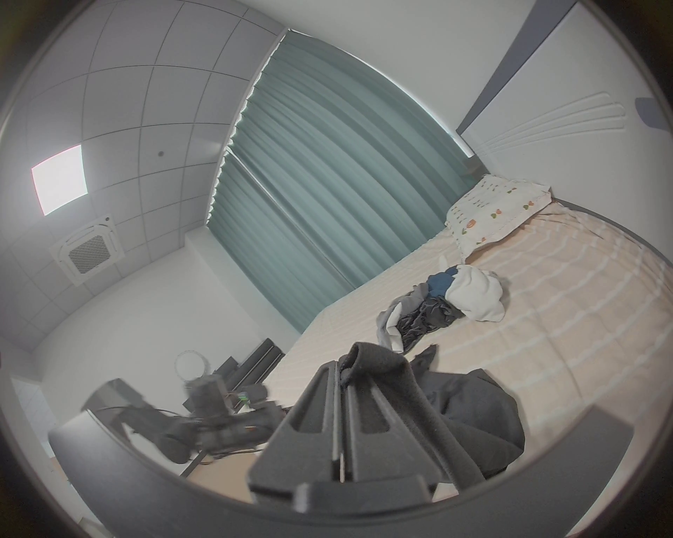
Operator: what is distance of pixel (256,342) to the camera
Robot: ~2.90 meters
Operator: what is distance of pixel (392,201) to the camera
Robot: ~1.55 meters
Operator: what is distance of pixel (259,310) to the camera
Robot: ~2.96 meters
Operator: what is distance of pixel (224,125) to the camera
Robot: ~1.67 meters
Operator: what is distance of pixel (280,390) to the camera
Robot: ~0.96 meters
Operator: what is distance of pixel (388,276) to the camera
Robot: ~1.30 meters
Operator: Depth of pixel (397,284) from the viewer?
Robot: ~1.05 meters
